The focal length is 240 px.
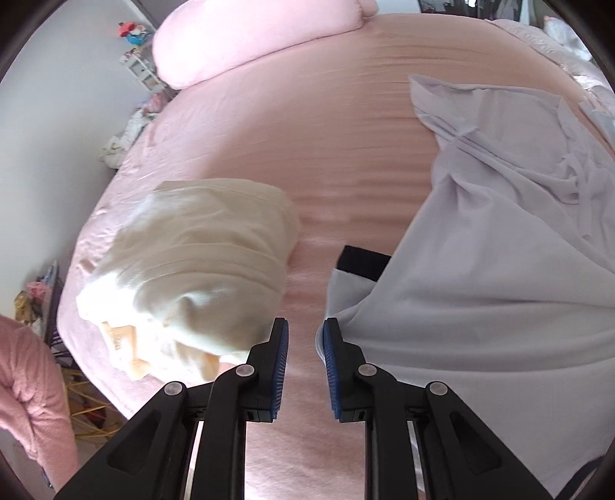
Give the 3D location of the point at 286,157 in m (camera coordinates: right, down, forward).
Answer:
(-0.019, -0.111, 0.236)

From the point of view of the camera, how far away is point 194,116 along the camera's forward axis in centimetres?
45.3

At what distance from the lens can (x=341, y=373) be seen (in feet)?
0.241

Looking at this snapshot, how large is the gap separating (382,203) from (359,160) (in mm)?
54

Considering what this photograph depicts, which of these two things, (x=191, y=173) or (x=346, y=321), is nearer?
(x=346, y=321)

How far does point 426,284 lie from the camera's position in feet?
0.427

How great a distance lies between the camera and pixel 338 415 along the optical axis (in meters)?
0.062

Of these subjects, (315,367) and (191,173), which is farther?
(191,173)

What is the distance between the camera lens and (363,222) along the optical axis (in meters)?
0.170

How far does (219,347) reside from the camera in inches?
4.04

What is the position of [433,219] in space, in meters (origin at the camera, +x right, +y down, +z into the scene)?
(0.088, -0.029, 0.144)

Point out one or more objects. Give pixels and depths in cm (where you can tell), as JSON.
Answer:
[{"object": "pink pillow", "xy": [261, 34]}, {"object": "pale lilac shirt", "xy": [480, 308], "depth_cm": 11.3}, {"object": "folded cream garment", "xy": [200, 260]}, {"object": "pink bed", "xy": [308, 134], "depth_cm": 24.1}, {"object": "navy cuff", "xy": [361, 263], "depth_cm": 15.2}]

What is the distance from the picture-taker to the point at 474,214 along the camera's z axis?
13.5 centimetres

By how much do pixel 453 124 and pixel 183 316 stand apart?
267 millimetres

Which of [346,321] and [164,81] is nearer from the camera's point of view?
[346,321]

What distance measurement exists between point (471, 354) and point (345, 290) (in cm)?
9.1

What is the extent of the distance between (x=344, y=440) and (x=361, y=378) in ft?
0.276

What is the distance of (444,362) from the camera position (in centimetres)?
11.2
